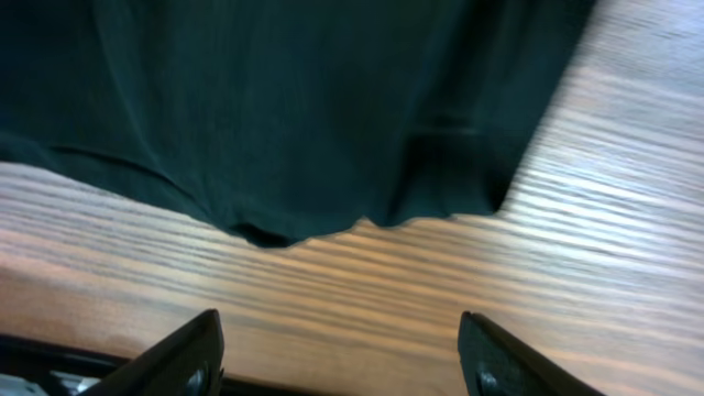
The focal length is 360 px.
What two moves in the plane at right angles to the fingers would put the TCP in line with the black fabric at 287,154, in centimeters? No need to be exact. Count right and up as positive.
(-2, +3)

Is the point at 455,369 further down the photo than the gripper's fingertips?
yes

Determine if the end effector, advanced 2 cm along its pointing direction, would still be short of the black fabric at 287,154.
yes

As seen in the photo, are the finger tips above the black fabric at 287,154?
no

